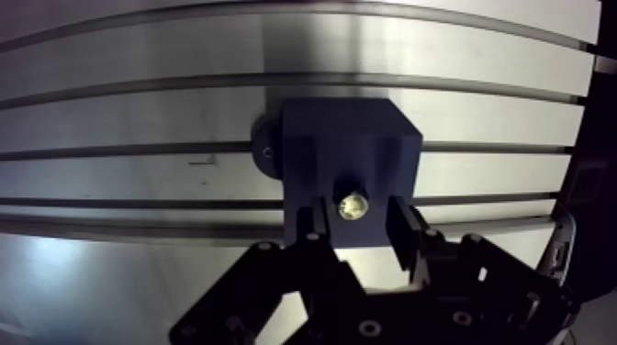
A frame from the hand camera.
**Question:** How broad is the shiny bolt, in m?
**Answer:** 0.016 m

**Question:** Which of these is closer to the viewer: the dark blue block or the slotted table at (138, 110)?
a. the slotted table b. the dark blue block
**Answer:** b. the dark blue block

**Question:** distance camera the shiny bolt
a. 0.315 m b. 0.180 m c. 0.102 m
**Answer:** b. 0.180 m

